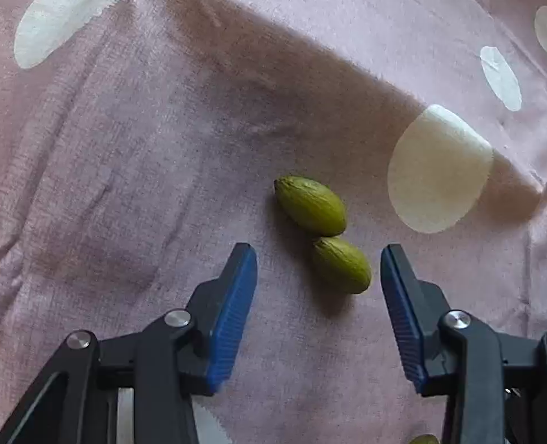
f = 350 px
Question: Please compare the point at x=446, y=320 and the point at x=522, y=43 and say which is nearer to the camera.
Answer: the point at x=446, y=320

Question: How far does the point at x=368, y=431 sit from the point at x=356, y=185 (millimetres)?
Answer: ~115mm

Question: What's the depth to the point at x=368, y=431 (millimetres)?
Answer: ~134mm

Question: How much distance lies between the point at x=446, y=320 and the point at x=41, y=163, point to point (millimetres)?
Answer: ~115mm

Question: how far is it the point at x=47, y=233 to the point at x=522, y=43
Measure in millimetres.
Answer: ~446mm

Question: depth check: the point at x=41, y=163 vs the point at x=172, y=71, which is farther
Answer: the point at x=172, y=71

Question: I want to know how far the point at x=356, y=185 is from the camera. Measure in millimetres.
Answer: ~148mm

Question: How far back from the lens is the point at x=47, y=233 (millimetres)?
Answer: ~82mm

